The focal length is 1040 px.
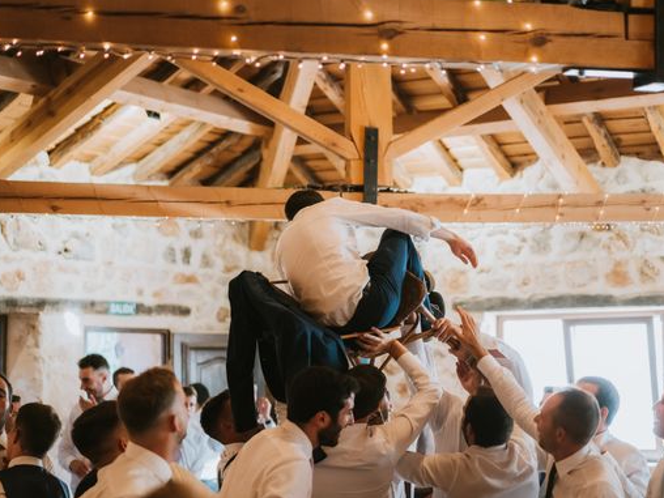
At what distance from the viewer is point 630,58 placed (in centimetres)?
469

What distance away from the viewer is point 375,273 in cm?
377

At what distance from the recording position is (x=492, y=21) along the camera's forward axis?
4.66 metres

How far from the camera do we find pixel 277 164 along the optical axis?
9.35 metres

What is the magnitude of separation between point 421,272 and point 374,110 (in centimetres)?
345

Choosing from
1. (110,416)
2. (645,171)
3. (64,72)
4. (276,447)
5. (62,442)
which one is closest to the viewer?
(276,447)

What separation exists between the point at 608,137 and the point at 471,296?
1906 mm

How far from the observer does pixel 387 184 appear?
23.9 ft

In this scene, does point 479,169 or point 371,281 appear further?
point 479,169

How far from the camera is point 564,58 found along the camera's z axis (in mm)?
4672

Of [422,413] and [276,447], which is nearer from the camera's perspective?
[276,447]

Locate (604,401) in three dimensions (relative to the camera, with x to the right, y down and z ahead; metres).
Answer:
(1.30, 0.73, 4.94)

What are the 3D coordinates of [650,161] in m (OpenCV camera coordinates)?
(2.83, -0.78, 9.24)

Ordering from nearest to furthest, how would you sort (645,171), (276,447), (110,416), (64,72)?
(276,447) < (110,416) < (64,72) < (645,171)

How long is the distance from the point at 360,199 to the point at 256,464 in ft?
14.1

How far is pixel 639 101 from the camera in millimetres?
8097

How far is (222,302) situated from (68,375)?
6.67ft

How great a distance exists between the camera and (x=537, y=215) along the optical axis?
25.0ft

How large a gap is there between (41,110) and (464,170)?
431 cm

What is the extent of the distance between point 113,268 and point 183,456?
9.73ft

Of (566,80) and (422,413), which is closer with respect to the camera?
(422,413)

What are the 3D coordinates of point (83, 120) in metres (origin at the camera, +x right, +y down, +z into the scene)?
(-2.12, -1.09, 8.95)

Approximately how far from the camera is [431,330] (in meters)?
3.89
